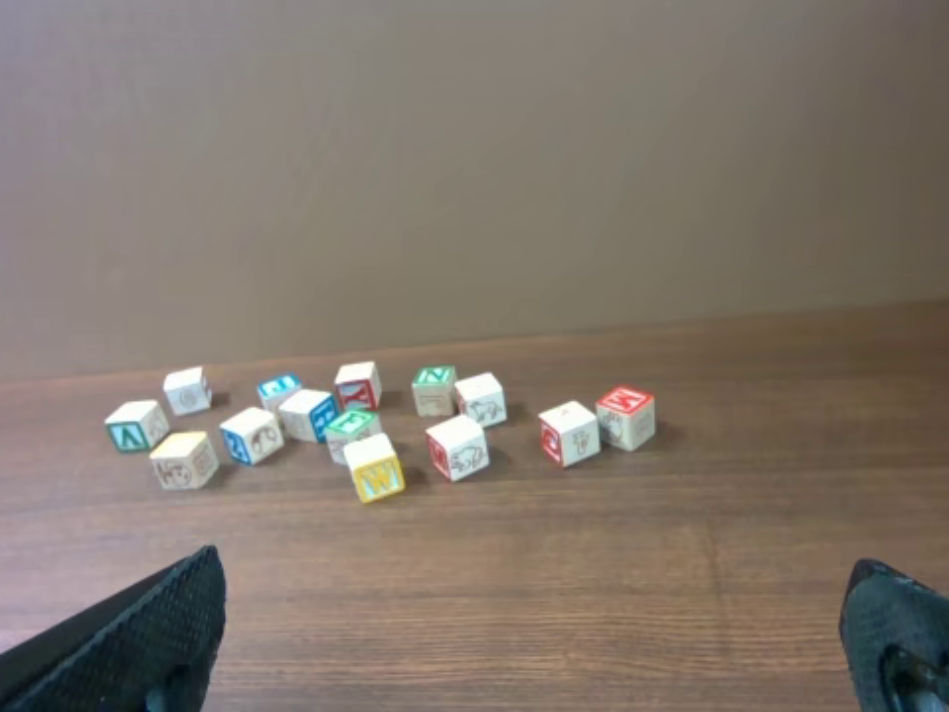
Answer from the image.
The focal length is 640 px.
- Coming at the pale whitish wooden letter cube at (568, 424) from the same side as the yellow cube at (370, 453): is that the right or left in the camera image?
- left
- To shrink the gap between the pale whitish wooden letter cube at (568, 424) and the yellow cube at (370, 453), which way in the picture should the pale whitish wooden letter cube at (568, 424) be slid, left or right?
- left
